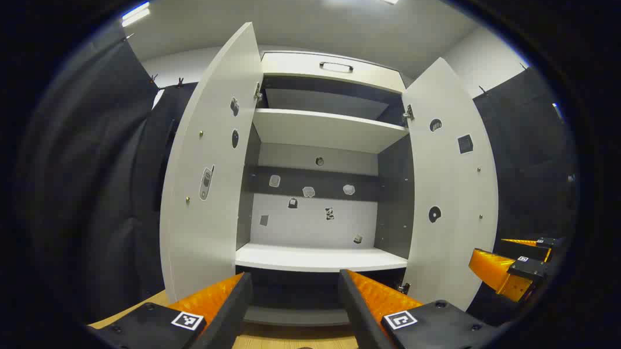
- Depth ordering question: the shelf at column 322, row 257 in front of the shoe cabinet at column 319, row 210 relative to the camera? (yes/no)
- Yes
- i need the depth for the spot at pixel column 436, row 132
Round it.
- 0.42 m
- What is the distance between the shelf at column 322, row 257 and the shoe cabinet at column 319, row 210, measured point to point? Round it.
- 0.28 m
- How far away does the spot at pixel column 150, row 180 sit from the point where this was shot? Round it.
- 0.84 m
- Identify the one closer to the camera: the spot at pixel column 239, row 78 or the spot at pixel column 252, row 212.
- The spot at pixel column 239, row 78
